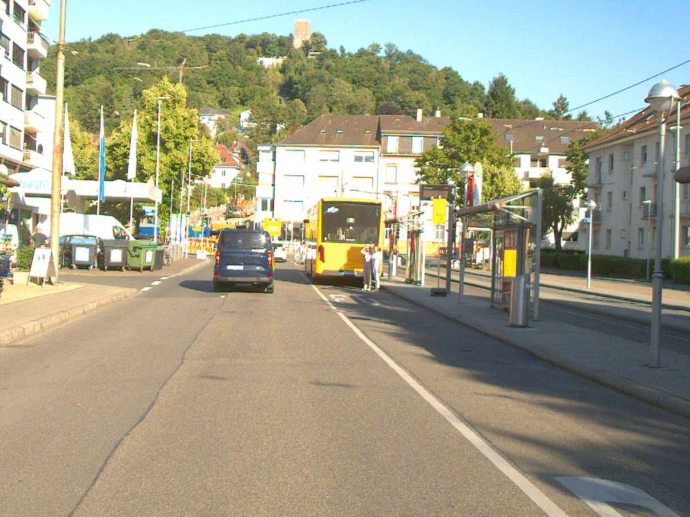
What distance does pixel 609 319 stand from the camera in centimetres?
2349

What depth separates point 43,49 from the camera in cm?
6499

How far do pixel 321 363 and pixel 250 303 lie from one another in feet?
41.9

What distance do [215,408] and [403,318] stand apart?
13.0m

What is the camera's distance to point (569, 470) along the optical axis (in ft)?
22.5

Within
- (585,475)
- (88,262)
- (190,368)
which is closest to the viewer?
(585,475)

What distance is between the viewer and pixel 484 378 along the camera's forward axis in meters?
11.9

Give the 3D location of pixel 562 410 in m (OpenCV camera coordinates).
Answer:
(2.20, 1.48, 9.55)

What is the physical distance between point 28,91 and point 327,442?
203 ft

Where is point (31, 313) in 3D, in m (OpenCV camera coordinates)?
(-6.43, 1.08, 18.56)

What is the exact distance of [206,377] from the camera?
35.7ft

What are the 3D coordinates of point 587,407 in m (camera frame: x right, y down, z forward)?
(2.50, 1.48, 9.74)

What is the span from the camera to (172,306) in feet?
76.3

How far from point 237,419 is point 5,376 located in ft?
12.9

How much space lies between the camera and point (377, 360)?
13.2 m

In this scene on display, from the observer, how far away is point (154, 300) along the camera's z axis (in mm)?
25815

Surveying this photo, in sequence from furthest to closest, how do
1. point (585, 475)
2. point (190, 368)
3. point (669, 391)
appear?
point (190, 368) → point (669, 391) → point (585, 475)

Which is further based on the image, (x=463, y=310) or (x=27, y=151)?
(x=27, y=151)

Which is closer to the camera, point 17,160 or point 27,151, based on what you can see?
point 17,160

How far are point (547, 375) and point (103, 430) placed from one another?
6.67m

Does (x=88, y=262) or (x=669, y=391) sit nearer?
(x=669, y=391)

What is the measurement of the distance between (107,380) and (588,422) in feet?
17.7

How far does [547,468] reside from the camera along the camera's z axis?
688 cm
